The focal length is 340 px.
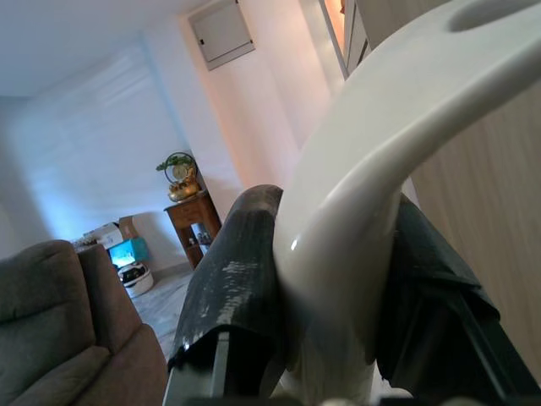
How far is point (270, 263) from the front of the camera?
61 millimetres

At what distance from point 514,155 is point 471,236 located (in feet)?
0.749

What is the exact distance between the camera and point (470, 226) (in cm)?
90.5

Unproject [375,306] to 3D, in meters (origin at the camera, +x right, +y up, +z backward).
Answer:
(0.019, -0.020, -0.063)

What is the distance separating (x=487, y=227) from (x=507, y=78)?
1.007 m

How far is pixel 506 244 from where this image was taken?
90.2cm

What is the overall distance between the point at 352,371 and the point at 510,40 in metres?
0.064

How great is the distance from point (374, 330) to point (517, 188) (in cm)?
99.1

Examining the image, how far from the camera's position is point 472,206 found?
2.920 feet

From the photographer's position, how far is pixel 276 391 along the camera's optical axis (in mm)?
74

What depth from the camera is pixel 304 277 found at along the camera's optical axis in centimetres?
5.6

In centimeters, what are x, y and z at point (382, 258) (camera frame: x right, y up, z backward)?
(1.9, -1.0, -5.8)

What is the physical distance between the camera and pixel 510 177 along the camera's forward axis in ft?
2.794

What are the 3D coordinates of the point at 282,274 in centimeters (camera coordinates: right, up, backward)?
(0.2, -1.3, -5.9)

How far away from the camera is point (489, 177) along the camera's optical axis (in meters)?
0.860

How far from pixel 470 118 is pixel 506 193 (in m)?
0.988

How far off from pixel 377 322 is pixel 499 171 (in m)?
0.963

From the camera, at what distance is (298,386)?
0.071m
